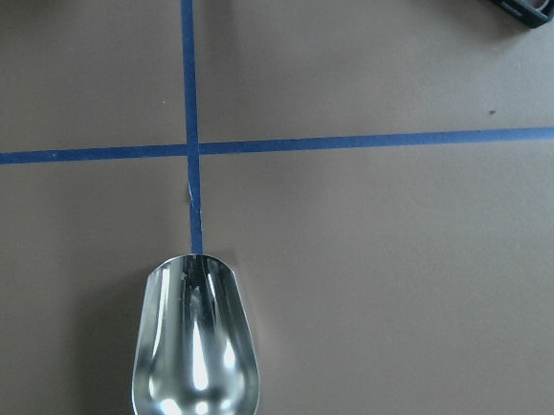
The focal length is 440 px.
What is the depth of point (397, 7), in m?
0.383
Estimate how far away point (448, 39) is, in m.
0.382
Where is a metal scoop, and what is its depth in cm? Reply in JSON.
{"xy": [195, 371], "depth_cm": 35.0}
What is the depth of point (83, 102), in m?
0.380
